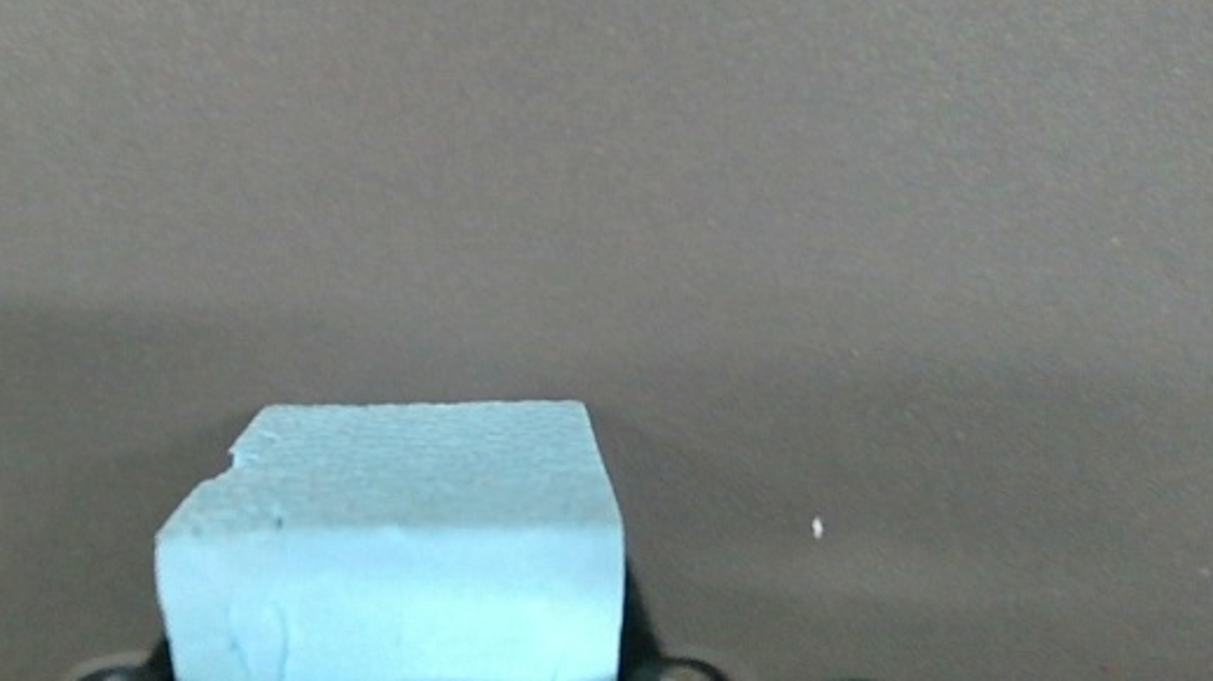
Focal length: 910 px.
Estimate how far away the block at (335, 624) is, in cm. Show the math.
Actual size ≈ 5.5 cm
Endpoints: (165, 624), (619, 624)
Size in pixels = 619 − 165 = 454 px
Depth = focal length × actual size / size in pixels = 910 × 5.5 / 454 = 11.0 cm
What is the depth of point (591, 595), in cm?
11.1
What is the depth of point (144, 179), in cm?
16.1
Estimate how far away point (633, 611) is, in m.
0.141
